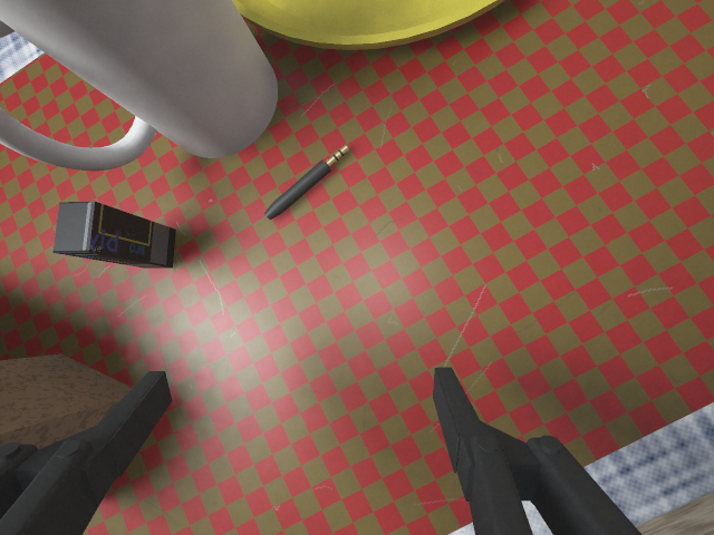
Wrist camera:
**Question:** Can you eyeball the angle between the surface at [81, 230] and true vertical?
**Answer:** About 89°.

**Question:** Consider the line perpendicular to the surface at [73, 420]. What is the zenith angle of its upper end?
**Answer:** About 90°.

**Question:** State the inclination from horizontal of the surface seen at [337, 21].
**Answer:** About 2°.

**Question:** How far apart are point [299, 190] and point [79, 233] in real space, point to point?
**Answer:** About 3.6 inches.

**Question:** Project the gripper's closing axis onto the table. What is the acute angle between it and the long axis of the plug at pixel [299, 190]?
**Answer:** About 38°.

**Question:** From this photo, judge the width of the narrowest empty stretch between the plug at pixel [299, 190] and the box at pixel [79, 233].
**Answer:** About 2.0 inches.

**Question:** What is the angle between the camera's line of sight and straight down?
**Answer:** About 12°.

